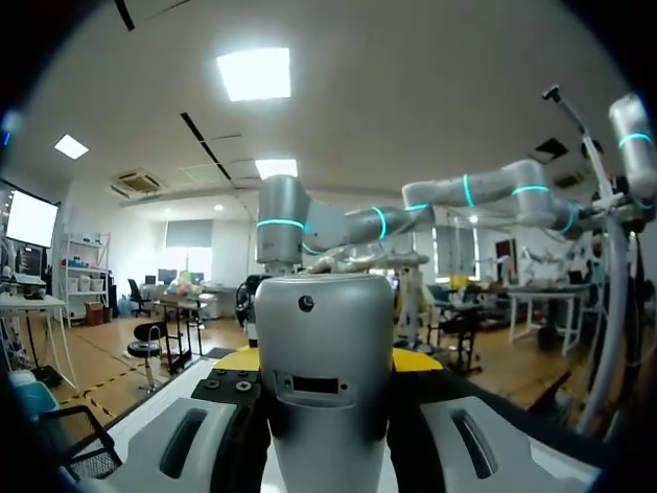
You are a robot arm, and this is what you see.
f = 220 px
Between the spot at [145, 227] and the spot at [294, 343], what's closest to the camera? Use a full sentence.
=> Looking at the spot at [145, 227] and the spot at [294, 343], the camera sits closer to the spot at [294, 343].
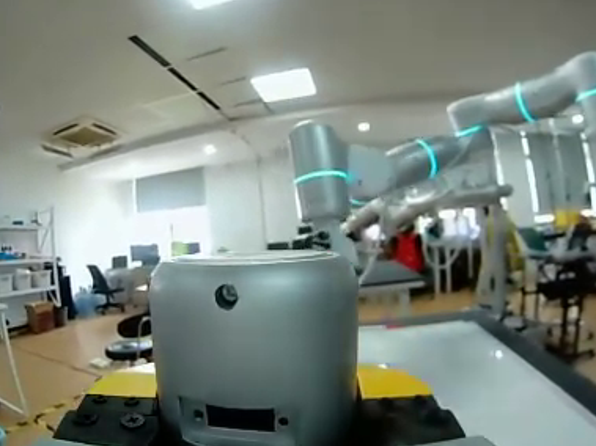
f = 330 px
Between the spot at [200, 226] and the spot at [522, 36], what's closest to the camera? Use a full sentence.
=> Looking at the spot at [200, 226] and the spot at [522, 36], the camera sits closer to the spot at [522, 36].
